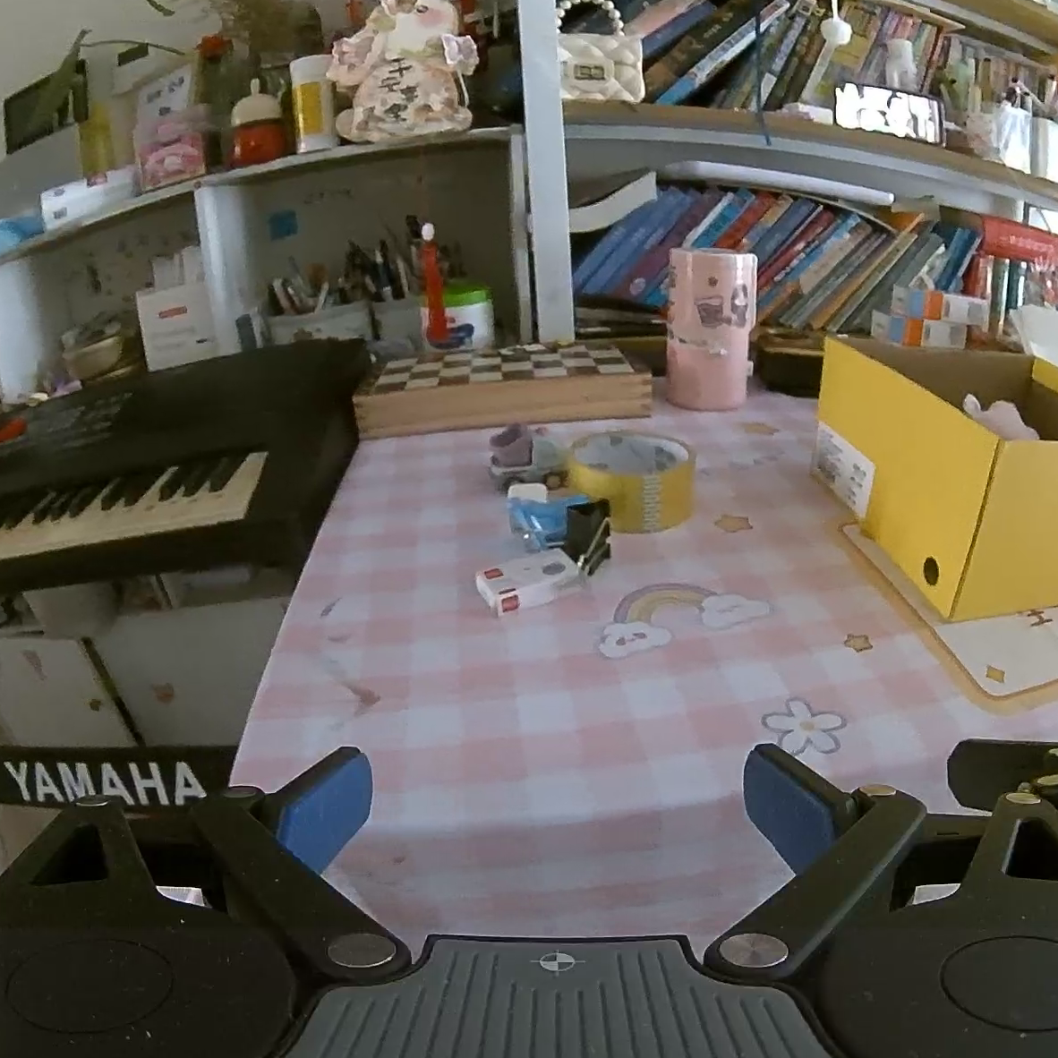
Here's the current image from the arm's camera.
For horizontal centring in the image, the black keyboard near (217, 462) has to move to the right.
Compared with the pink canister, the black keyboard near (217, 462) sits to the left in the photo.
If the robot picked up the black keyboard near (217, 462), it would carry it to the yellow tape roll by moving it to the right in the frame.
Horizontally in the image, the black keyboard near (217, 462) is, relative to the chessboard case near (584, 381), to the left.
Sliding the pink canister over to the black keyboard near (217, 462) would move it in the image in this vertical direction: down.
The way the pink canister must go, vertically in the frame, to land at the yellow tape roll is down.
